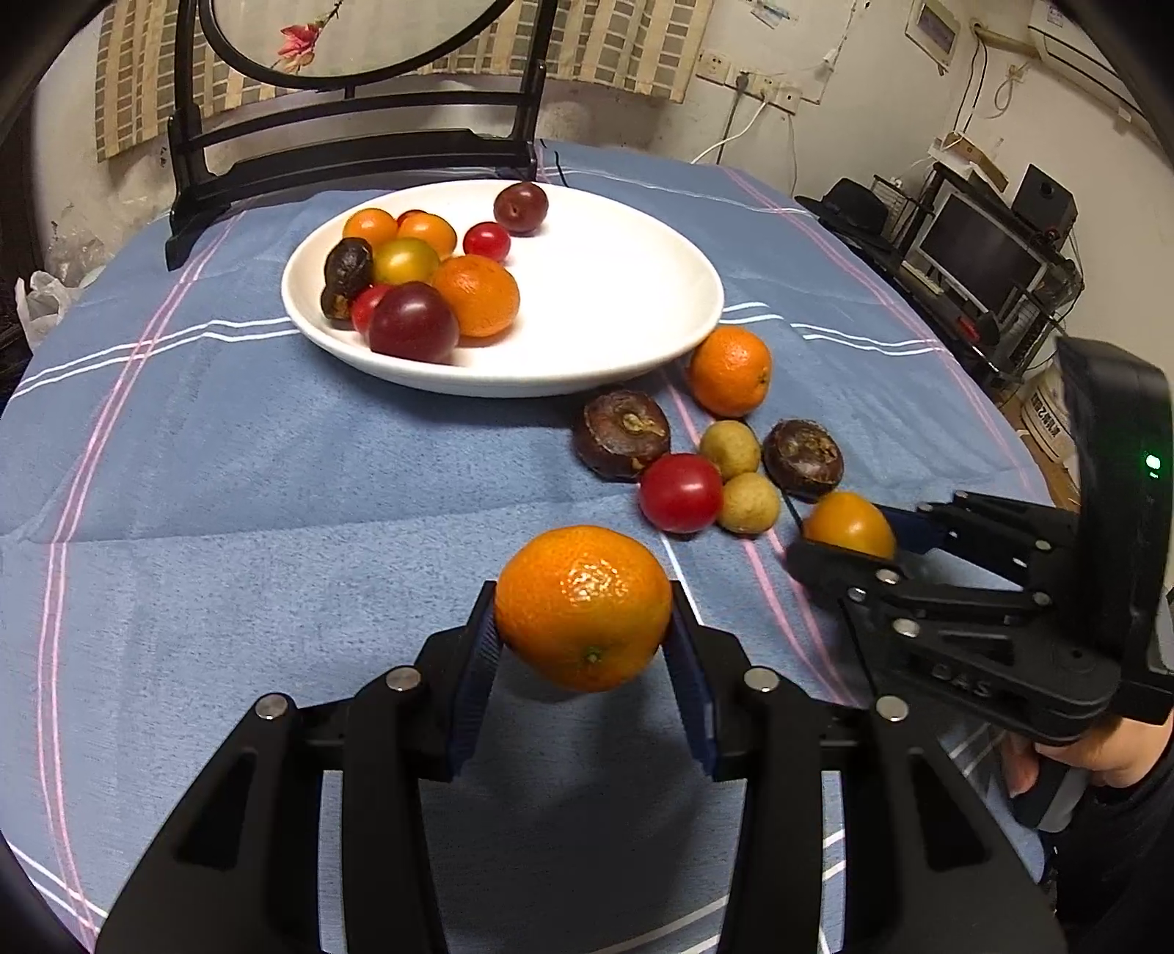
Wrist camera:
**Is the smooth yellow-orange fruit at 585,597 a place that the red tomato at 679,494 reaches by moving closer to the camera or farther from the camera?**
closer

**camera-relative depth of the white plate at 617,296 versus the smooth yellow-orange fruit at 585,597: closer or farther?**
farther

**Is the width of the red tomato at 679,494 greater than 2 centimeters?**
Yes.

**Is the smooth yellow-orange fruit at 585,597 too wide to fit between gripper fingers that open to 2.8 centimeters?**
Yes.

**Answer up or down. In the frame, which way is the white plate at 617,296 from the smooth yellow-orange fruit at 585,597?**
up

